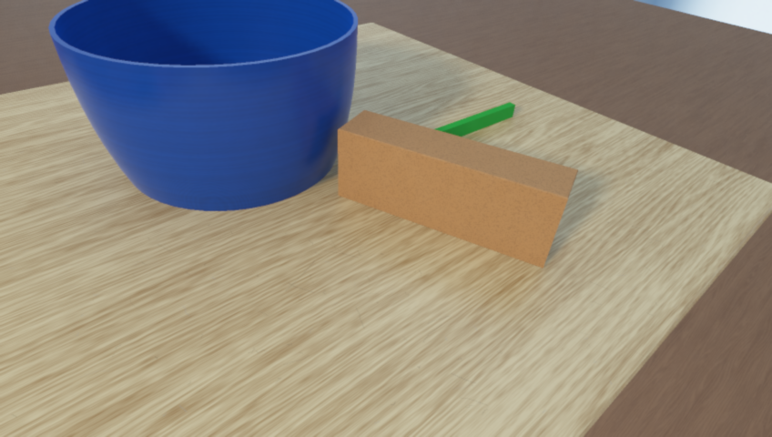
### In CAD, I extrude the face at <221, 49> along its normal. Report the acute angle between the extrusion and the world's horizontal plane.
7 degrees

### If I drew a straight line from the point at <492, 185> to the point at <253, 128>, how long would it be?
18.8cm

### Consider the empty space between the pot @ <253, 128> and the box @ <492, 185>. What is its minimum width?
1.3cm

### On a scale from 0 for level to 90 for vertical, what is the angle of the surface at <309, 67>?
89 degrees

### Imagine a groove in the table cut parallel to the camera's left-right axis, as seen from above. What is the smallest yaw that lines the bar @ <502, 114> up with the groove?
39 degrees

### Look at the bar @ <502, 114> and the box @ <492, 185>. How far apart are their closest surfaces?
7.9cm

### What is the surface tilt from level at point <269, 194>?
73 degrees

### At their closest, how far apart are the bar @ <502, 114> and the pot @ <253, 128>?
8.5cm

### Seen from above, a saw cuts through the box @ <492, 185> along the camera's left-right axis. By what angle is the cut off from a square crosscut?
65 degrees

